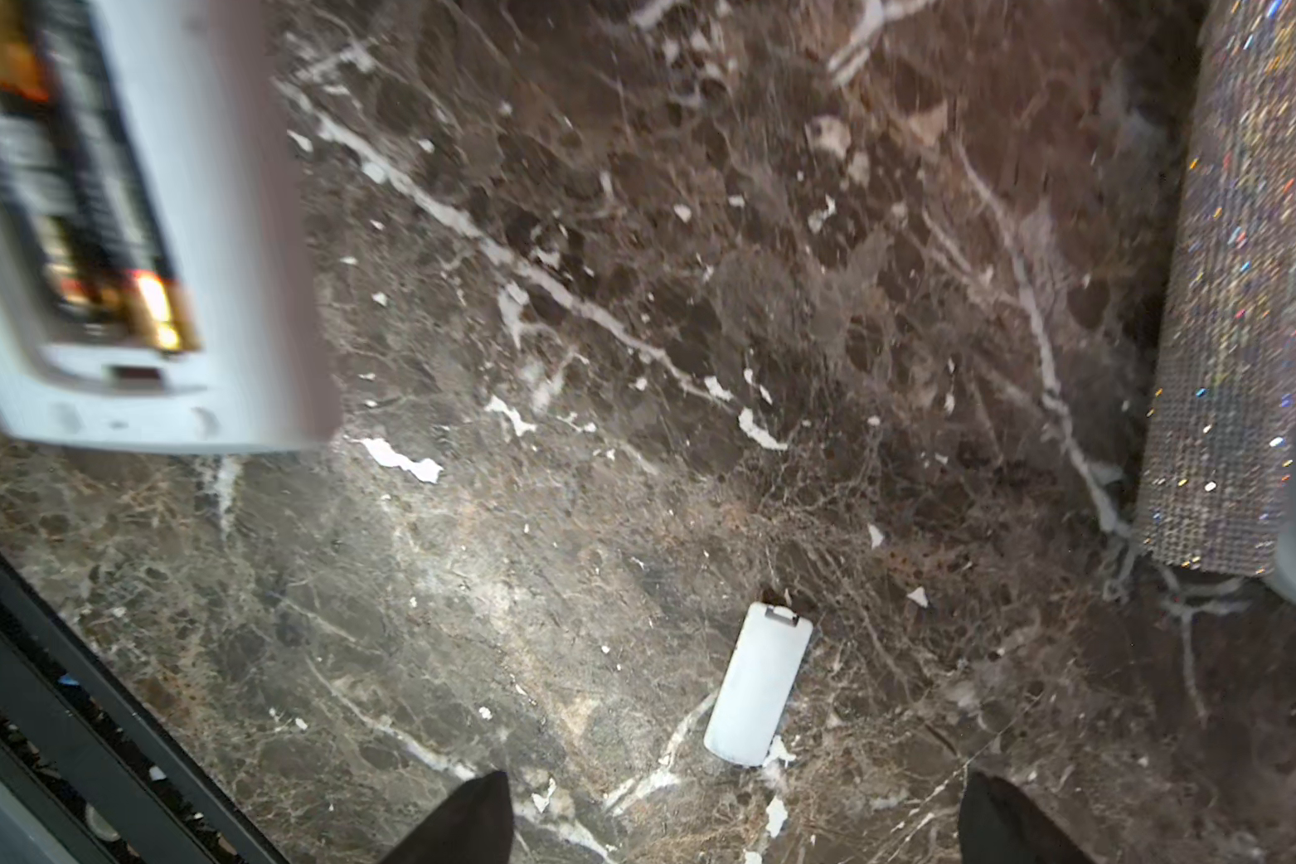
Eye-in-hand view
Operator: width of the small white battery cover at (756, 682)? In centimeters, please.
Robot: 2.5 centimeters
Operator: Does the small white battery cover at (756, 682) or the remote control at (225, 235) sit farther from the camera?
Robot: The small white battery cover
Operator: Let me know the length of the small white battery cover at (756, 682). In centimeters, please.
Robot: 6.2 centimeters
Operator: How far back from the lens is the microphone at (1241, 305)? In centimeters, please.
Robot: 17.6 centimeters
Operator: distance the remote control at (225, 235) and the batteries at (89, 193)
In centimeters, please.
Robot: 1.6 centimeters
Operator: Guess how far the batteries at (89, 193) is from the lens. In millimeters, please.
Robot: 84 millimeters
